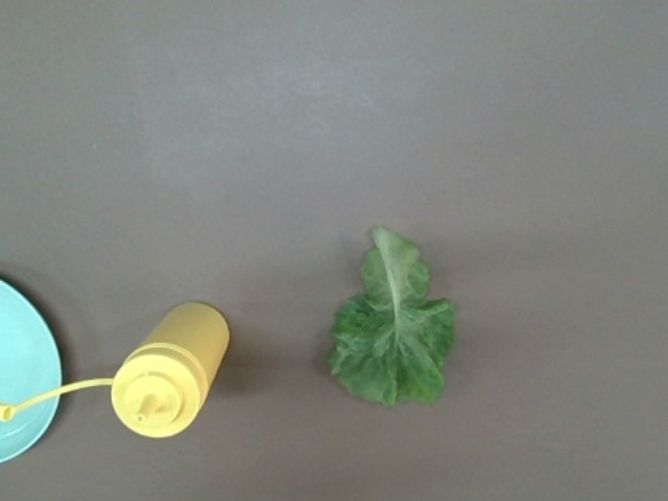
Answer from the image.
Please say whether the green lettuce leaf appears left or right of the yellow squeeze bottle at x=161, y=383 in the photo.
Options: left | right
right
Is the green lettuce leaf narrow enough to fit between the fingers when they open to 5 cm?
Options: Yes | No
No
